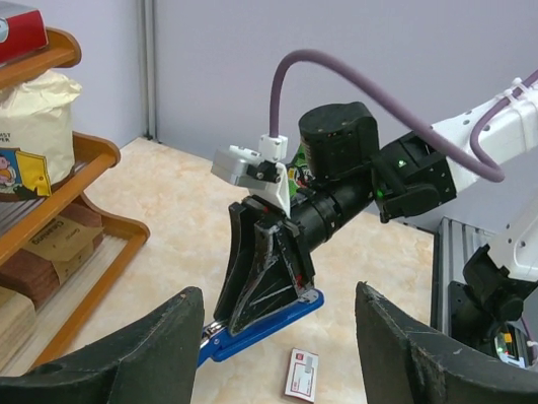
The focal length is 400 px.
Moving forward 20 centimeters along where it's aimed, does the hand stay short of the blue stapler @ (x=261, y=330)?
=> No.
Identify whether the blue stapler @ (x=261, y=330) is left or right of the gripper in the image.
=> The blue stapler @ (x=261, y=330)? left.
